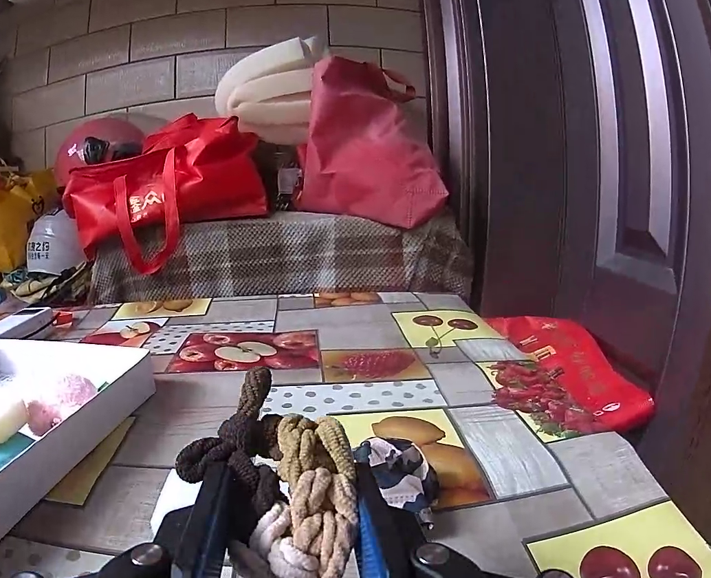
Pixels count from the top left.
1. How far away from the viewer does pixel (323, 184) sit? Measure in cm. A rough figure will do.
Maybe 76cm.
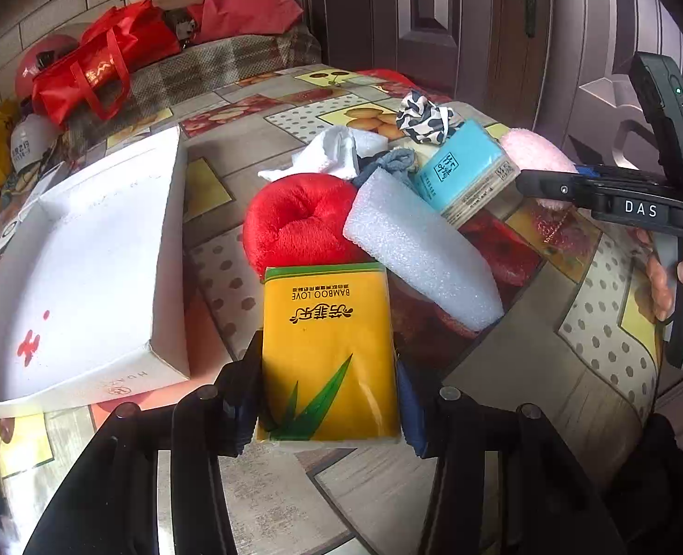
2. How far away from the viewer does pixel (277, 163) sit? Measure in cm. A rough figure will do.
Maybe 27cm.
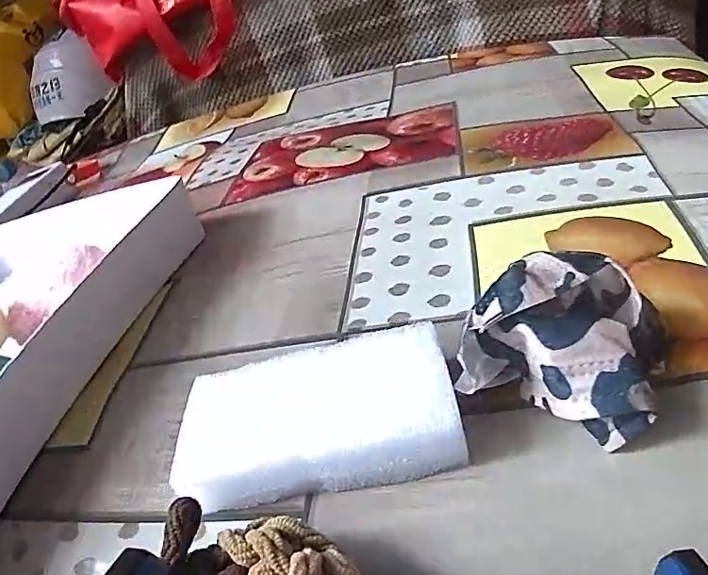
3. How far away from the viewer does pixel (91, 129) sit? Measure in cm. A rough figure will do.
Maybe 83cm.
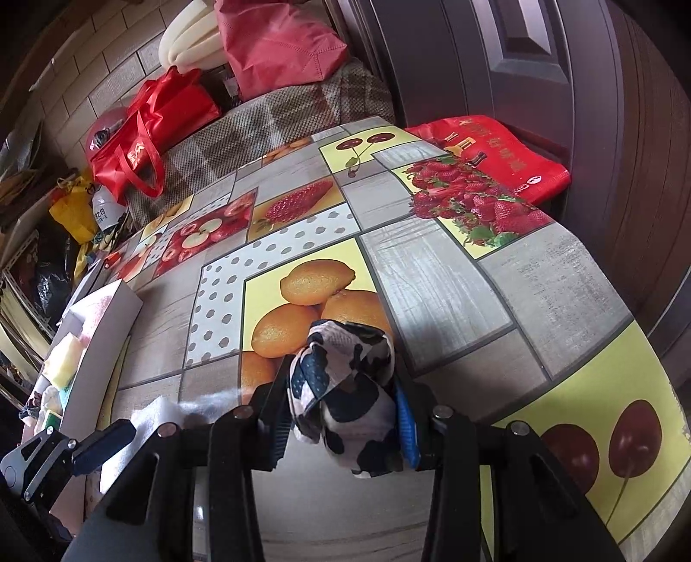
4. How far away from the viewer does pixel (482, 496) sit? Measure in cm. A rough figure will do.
Maybe 7cm.
